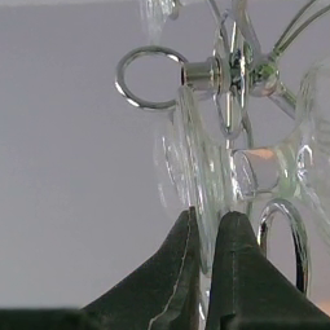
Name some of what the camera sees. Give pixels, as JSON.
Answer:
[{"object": "silver wine glass rack", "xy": [232, 78]}]

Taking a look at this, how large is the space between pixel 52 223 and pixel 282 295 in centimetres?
50.5

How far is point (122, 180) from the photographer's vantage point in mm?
586

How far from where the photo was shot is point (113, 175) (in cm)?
58.7

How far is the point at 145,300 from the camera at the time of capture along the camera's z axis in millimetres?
85

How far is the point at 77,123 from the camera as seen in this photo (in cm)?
60.4

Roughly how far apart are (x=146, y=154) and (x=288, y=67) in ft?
0.73

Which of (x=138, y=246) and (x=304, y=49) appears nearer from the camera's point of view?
(x=138, y=246)

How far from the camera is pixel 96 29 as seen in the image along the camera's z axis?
64.1 cm

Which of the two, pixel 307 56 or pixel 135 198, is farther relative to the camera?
pixel 307 56

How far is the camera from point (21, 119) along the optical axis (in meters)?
0.60

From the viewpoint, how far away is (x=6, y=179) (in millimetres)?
580

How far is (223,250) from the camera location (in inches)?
4.26

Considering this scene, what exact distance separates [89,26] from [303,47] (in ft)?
0.91

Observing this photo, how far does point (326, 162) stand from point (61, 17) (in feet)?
1.86

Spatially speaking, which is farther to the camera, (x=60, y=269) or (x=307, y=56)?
(x=307, y=56)

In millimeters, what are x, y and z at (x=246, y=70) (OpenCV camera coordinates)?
(35, -41, 216)

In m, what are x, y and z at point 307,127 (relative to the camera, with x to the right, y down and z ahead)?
(0.040, -0.011, 0.140)
